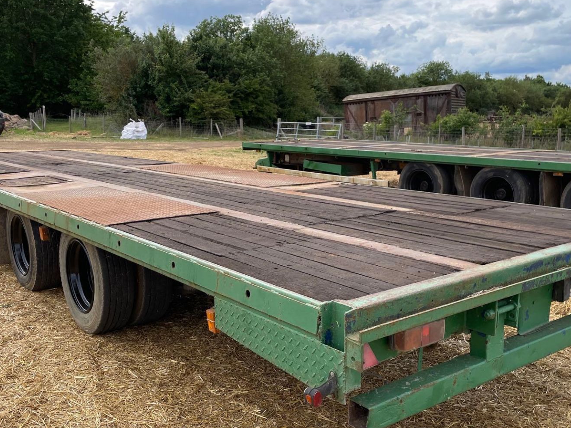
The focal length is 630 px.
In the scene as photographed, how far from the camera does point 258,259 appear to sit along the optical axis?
3.05 meters

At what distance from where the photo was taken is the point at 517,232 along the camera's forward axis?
12.2 ft

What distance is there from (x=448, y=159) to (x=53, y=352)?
296 inches

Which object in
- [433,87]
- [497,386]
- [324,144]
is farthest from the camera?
[433,87]

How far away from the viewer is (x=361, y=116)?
1570 inches

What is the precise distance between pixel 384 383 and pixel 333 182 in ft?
9.69

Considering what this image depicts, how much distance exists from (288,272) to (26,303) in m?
3.58

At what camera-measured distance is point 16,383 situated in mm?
3896

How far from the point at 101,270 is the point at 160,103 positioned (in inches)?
1291

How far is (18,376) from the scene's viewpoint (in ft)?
13.1

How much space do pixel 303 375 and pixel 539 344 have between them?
135 centimetres

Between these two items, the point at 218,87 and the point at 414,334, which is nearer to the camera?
the point at 414,334

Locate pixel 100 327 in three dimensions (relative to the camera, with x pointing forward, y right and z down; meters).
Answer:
(4.54, -1.35, 0.83)

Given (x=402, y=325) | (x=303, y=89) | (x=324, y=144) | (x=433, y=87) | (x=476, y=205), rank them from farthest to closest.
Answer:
(x=303, y=89) > (x=433, y=87) > (x=324, y=144) > (x=476, y=205) > (x=402, y=325)

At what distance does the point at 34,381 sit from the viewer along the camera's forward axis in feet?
12.9

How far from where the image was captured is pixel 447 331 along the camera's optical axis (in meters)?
2.66

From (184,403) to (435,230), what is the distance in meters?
1.85

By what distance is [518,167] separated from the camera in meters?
9.29

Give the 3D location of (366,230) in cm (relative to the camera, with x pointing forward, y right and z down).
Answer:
(389, 50, 10)

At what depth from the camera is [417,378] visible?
8.57ft

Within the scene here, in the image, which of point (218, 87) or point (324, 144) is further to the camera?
point (218, 87)

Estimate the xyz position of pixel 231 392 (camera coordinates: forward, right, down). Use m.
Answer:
(3.81, -0.33, 1.10)

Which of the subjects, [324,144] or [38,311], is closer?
[38,311]
